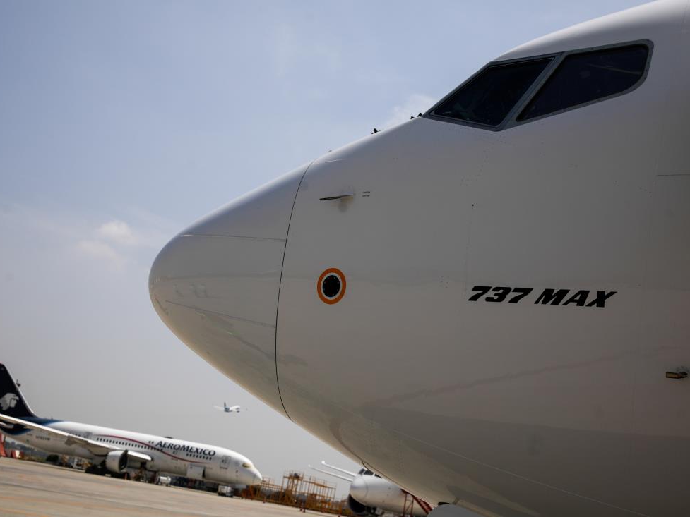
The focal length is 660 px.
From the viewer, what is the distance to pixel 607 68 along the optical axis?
386 cm

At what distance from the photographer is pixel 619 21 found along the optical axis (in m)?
4.01

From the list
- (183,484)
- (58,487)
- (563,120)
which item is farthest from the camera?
(183,484)

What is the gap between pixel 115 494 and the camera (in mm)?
22372

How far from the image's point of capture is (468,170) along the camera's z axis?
3962 mm

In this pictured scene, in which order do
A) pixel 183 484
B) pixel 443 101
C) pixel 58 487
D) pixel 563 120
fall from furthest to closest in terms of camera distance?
pixel 183 484 > pixel 58 487 > pixel 443 101 > pixel 563 120

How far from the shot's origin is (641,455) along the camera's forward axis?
10.8ft

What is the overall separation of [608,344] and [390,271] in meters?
1.27

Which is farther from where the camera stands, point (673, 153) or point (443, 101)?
point (443, 101)

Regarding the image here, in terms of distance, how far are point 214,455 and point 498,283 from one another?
142ft

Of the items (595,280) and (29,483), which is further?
(29,483)

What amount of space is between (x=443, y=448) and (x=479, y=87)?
2.31m

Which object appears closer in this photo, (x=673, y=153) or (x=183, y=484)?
(x=673, y=153)

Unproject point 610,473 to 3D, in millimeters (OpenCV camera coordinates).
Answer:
(1348, 1093, 3363)

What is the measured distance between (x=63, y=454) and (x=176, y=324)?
5043 centimetres

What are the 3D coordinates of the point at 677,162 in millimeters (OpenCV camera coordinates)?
(1693, -489, 3372)

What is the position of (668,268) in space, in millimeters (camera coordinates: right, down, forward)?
(1591, 49, 3259)

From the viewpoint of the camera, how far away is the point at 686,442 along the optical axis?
3203mm

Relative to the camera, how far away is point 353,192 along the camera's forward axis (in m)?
4.32

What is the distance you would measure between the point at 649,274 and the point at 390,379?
150 centimetres

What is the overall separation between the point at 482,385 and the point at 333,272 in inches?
44.7

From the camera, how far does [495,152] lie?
394cm

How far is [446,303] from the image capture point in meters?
3.73
